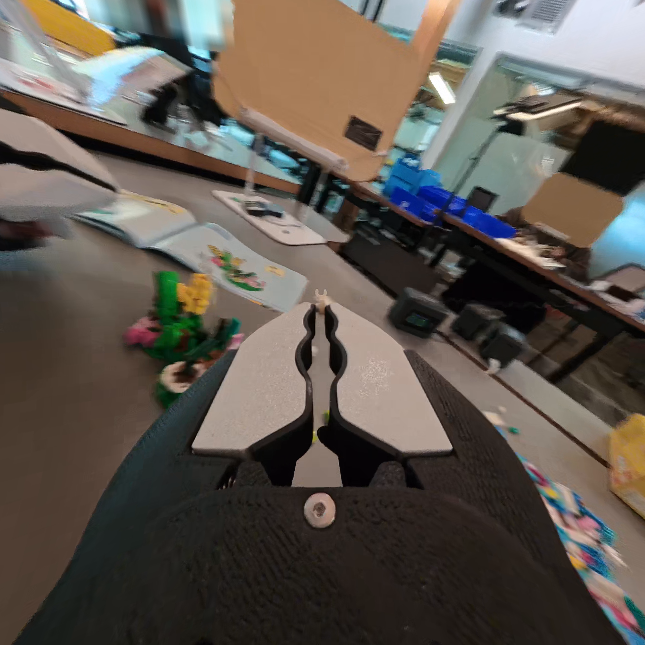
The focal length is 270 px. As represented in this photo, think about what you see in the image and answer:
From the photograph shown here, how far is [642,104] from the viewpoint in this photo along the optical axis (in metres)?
2.517

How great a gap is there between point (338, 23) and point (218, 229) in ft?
1.384

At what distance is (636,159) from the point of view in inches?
41.60

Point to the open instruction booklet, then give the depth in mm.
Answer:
(216, 251), 371 mm

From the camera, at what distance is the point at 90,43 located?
1135 millimetres

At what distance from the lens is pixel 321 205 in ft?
8.068

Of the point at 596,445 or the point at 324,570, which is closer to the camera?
the point at 324,570

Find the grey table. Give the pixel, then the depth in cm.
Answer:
(70, 366), 18.4 cm

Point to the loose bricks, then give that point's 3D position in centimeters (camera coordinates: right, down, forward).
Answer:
(579, 537), at (23.3, 19.5, 24.5)

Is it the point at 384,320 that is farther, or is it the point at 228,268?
the point at 384,320

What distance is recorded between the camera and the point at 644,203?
101.13 inches

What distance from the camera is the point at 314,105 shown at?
502 mm

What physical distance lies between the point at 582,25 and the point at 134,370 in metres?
4.546

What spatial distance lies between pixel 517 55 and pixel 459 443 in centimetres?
452.9

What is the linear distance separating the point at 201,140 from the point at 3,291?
70.7 cm

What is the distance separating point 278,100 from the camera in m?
0.496

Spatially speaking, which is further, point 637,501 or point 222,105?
point 222,105

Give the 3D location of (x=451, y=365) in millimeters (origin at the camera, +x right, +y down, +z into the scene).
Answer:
(204, 68, 427)

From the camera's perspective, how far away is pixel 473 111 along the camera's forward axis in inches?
130.22

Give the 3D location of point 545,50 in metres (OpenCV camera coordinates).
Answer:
(2.271, -2.771, 2.758)

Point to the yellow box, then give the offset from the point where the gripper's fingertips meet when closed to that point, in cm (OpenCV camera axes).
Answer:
[628, 464], offset (40.2, 19.5, 21.1)

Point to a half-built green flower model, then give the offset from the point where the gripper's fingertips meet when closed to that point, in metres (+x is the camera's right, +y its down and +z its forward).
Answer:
(181, 335), offset (-0.104, 0.017, 0.056)
